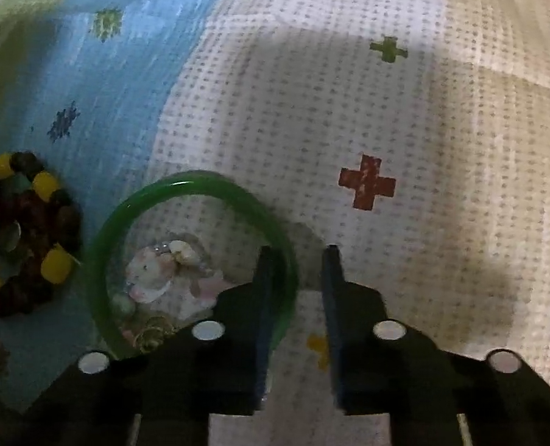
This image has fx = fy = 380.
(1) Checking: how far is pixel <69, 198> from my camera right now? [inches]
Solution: Somewhere near 5.7 inches.
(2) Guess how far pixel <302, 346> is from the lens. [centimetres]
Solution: Its depth is about 11.7 centimetres.
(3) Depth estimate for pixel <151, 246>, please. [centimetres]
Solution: It's 13.3 centimetres away.
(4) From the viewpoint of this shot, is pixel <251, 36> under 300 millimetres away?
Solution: yes
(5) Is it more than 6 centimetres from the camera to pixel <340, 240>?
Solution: yes
